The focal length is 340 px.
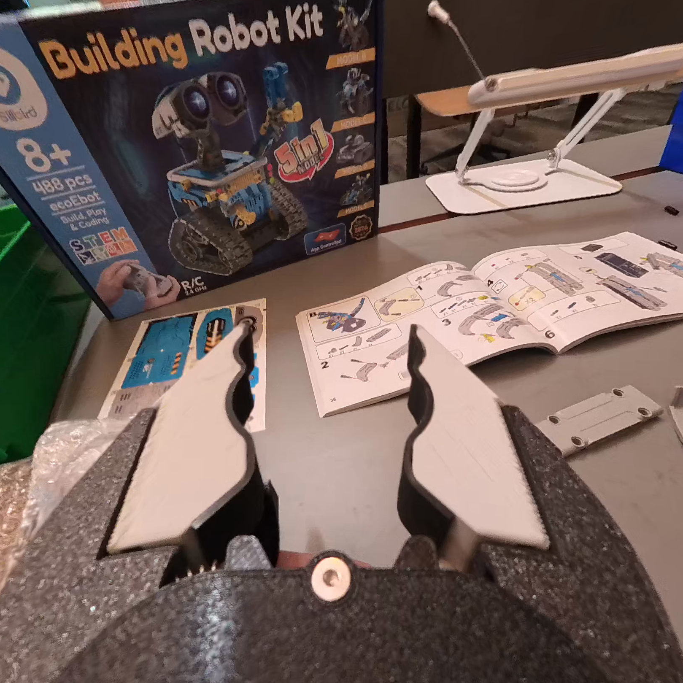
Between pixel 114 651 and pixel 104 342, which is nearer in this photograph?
pixel 114 651

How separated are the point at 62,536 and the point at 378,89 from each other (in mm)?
396

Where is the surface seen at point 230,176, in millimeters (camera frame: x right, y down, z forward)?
(-103, -151, 322)

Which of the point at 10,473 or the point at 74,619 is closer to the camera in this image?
the point at 74,619

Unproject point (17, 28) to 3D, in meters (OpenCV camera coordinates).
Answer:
(-0.201, -0.193, 0.219)

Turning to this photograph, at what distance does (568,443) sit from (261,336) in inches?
9.54

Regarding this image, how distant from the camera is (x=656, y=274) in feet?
1.008

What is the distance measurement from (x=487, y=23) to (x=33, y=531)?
533 millimetres

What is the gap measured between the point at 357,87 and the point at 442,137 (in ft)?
11.823

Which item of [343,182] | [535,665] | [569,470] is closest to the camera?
[535,665]

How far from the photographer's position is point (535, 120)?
3572mm

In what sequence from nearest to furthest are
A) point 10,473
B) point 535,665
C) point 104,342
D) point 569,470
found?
point 535,665 < point 569,470 < point 10,473 < point 104,342

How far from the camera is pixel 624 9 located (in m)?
0.347

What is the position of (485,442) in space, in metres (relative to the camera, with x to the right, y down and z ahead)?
(0.034, 0.024, 0.079)

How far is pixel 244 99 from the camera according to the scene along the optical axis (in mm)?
292

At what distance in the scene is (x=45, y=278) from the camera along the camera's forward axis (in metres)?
0.308

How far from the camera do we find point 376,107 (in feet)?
1.123

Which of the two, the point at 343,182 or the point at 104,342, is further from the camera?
the point at 343,182

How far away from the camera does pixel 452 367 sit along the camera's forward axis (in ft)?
0.349

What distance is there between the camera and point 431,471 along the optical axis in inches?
2.84

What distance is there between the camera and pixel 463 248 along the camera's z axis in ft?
1.284

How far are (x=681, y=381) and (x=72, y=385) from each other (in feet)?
1.502

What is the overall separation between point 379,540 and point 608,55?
1.618ft
